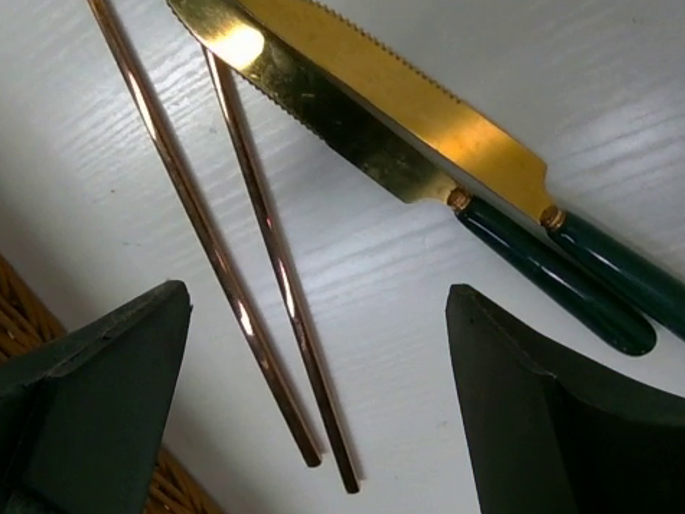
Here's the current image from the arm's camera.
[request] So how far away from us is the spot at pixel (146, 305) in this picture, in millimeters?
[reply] ~121 mm
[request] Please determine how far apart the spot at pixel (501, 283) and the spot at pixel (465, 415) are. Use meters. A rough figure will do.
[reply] ~0.07 m
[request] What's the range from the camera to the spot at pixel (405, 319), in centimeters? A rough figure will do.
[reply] ~21 cm
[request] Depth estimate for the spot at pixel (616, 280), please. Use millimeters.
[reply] ~176 mm
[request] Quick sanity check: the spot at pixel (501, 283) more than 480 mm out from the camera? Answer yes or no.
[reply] no
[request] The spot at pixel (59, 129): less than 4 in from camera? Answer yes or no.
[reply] no
